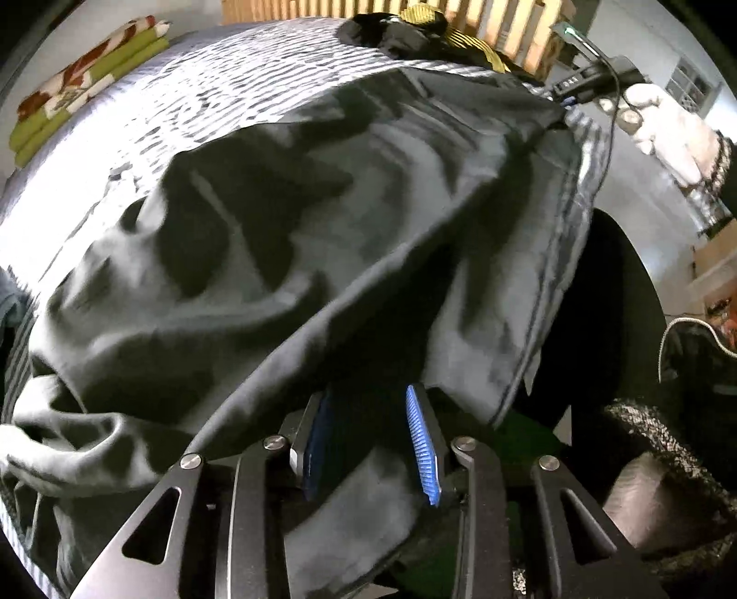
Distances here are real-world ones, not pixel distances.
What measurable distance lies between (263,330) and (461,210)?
13.4 centimetres

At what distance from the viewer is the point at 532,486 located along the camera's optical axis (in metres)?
0.058

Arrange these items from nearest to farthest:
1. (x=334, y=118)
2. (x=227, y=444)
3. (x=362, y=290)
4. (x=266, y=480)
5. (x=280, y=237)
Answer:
(x=266, y=480) → (x=227, y=444) → (x=362, y=290) → (x=280, y=237) → (x=334, y=118)

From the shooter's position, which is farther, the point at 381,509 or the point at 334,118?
the point at 334,118

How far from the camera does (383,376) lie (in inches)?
5.37

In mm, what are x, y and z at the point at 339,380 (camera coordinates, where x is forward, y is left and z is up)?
(132, 14, -32)

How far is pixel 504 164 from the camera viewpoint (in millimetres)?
204

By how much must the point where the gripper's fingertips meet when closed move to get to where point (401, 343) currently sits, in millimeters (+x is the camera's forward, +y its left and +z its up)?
(12, -17, 19)

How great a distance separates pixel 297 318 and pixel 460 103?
0.968ft

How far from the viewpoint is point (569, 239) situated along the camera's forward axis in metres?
0.174

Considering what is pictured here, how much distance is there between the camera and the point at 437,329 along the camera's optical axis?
0.146 m

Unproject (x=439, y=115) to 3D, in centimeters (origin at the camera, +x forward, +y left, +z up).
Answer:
(23.3, -7.2, 20.2)

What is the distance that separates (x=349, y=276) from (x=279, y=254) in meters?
0.043

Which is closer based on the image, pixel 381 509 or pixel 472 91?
pixel 381 509

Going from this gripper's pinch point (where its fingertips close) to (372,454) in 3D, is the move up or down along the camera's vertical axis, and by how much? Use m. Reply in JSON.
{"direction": "down", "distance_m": 0.031}

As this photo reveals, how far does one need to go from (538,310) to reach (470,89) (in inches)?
11.35

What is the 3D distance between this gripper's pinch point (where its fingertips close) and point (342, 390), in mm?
12

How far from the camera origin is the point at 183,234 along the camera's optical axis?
0.139 metres

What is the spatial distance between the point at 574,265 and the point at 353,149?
7.48 inches

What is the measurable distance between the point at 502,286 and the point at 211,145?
0.709ft

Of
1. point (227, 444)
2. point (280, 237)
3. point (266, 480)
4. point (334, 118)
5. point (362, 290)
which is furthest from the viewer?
point (334, 118)

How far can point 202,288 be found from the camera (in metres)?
0.139

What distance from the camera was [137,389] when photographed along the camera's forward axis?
0.106 meters

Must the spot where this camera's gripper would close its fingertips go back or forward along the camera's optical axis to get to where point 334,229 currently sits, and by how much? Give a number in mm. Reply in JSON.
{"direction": "forward", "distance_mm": 35}

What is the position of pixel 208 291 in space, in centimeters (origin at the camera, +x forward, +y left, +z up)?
(14.0, 8.9, 1.2)

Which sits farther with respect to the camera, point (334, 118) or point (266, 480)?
point (334, 118)

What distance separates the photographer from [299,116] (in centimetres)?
19.7
